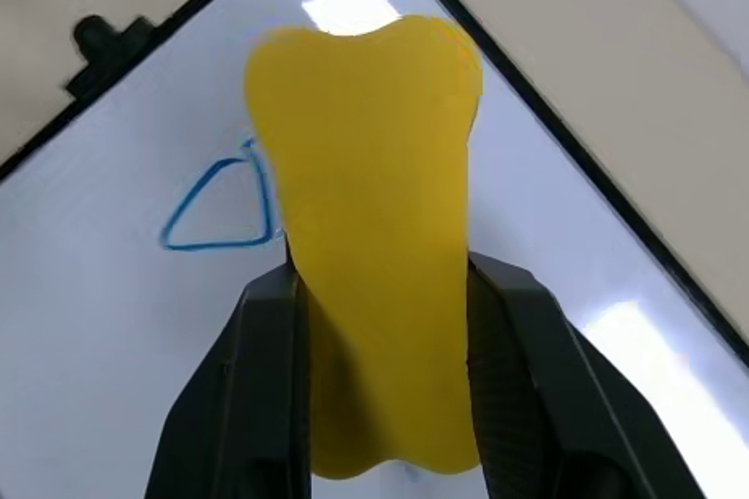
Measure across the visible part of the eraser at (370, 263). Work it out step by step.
Actual span ≈ 6.4 cm
Endpoints: (361, 34), (379, 462)
Span in the image = √((379 − 361)² + (462 − 34)²) = 428 px
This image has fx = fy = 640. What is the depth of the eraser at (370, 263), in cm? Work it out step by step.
Depth = focal length × actual span ÷ span in the image = 640 × 6.4 ÷ 428 = 9.6 cm
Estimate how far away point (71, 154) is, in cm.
20.7
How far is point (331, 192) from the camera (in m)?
0.091
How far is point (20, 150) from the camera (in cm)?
20.7
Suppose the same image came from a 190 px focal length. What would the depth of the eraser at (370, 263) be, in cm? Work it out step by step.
Depth = focal length × actual span ÷ span in the image = 190 × 6.4 ÷ 428 = 2.8 cm
